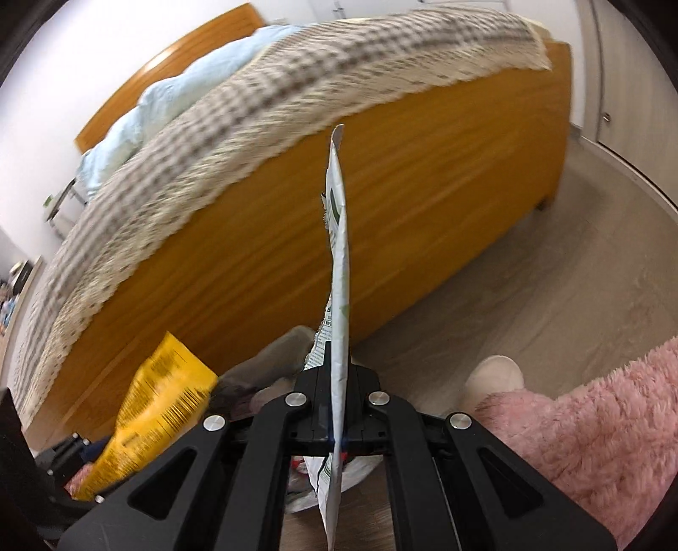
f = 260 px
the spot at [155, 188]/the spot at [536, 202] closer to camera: The spot at [155, 188].
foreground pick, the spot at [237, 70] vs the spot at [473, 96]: The spot at [473, 96].
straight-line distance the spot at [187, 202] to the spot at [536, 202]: 61.7 cm.
